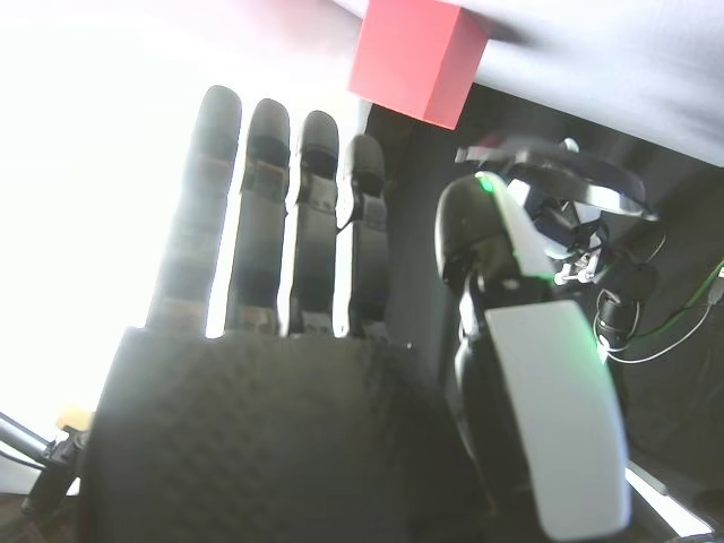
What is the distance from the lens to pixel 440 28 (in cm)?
34.6

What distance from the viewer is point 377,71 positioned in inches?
15.44

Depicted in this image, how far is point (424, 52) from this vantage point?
35.8cm

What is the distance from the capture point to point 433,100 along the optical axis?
14.54 inches

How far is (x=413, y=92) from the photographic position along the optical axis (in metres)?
0.372
